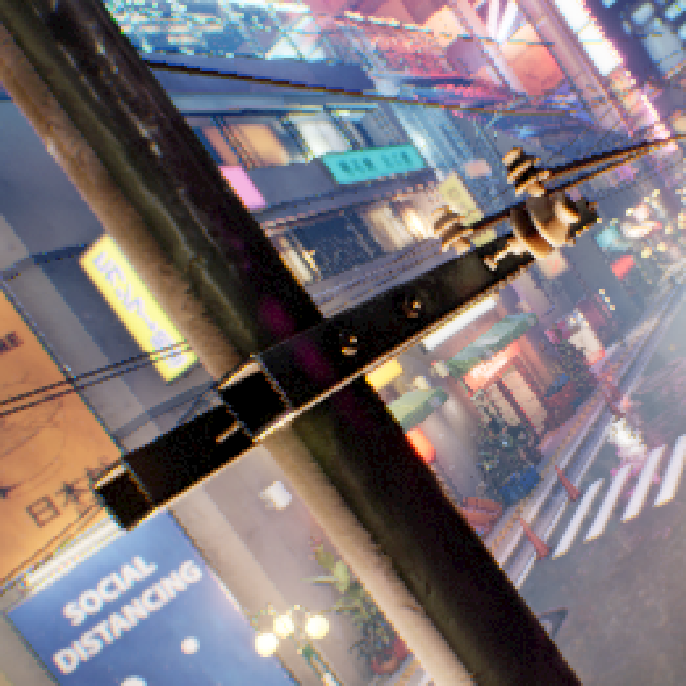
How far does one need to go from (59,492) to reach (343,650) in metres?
5.15

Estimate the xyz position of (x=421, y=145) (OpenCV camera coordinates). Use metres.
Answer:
(3.20, -7.35, 32.02)

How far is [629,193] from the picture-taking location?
42.4 meters

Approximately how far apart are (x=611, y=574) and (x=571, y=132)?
1811 inches

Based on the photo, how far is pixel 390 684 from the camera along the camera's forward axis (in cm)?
1333

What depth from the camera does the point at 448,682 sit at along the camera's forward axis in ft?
4.42

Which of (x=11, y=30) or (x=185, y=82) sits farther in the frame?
(x=185, y=82)

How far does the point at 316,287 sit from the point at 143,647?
8.84 metres

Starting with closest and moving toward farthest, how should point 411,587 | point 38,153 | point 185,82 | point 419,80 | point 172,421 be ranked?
point 411,587, point 172,421, point 38,153, point 185,82, point 419,80

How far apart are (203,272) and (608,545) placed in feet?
42.5

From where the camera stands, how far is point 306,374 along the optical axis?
1.15m

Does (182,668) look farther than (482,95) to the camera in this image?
No

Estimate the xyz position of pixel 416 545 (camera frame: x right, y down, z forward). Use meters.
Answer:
(0.12, 0.33, 1.33)

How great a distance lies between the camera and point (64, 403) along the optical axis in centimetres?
1388

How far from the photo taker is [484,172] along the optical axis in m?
36.0

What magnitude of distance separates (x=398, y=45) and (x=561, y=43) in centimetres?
1304

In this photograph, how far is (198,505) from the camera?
46.1ft

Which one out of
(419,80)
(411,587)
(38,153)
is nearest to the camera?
(411,587)

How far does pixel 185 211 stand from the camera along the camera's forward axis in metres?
1.38

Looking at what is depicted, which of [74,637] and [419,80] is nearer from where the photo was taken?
[74,637]

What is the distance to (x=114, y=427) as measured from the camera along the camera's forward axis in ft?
46.3

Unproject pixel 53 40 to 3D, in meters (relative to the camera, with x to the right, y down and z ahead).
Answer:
(-0.42, -0.45, 1.40)

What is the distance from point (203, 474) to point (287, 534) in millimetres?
13784
